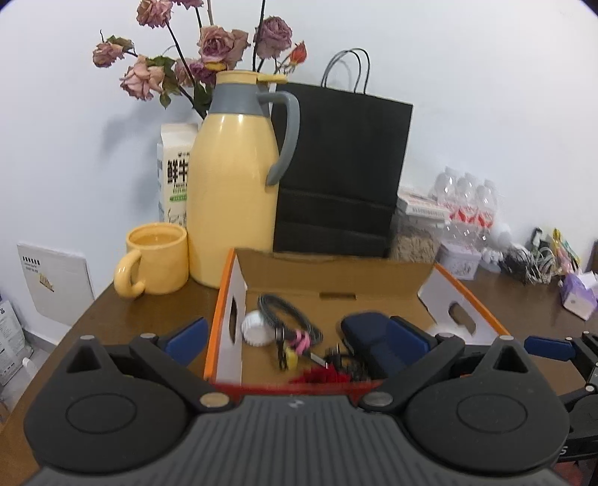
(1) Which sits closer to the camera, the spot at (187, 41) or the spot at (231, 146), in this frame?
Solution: The spot at (231, 146).
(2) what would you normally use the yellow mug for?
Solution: drinking hot drinks
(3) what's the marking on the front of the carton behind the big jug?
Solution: dark chinese-style characters
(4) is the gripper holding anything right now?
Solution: no, the gripper isn't holding anything.
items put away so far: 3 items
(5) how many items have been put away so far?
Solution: 3 items
